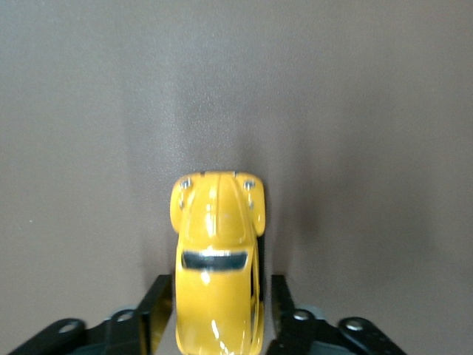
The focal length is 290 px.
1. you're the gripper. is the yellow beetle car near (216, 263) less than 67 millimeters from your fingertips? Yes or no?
Yes
